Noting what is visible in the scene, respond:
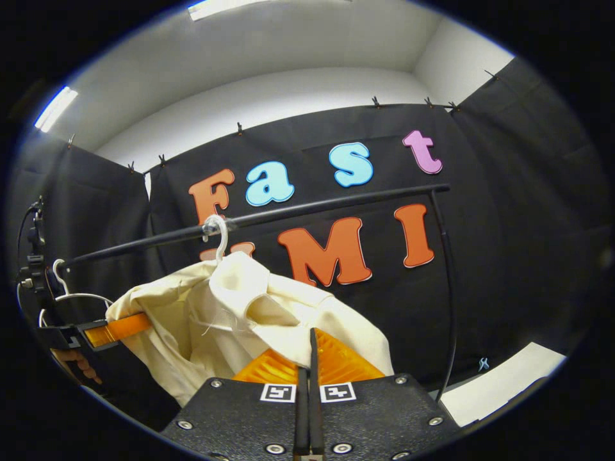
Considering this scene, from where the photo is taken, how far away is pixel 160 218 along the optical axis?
1020 mm

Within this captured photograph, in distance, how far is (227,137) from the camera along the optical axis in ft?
3.435

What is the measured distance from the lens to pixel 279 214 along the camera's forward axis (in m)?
0.300

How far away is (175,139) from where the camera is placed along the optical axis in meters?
1.099

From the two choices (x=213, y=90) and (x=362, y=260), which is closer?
(x=362, y=260)

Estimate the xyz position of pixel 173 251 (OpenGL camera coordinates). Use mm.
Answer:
(-792, -135, -1013)

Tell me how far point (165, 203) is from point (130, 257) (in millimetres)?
444

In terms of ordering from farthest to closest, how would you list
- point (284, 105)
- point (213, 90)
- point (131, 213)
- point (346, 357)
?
point (213, 90), point (284, 105), point (131, 213), point (346, 357)

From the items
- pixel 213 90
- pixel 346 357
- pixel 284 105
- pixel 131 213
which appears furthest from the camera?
pixel 213 90

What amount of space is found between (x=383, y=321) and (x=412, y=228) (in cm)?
51.9

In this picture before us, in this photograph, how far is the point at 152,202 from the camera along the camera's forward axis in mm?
1021

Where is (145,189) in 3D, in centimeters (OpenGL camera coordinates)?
(-107.0, 32.1, -101.6)

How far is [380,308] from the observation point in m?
0.846

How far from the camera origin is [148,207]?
100.1cm

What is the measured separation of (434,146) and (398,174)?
1.144 ft

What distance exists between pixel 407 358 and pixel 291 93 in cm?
201.5

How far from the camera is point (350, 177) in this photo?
91.7cm

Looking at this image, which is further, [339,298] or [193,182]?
[193,182]

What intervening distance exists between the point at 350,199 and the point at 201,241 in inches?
36.48

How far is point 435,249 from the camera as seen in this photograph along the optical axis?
0.848 m

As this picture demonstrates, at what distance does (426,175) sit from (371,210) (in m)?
0.391

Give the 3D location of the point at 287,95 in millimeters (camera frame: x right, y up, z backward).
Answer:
(-130, 1057, -1116)

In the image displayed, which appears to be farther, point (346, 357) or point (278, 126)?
point (278, 126)
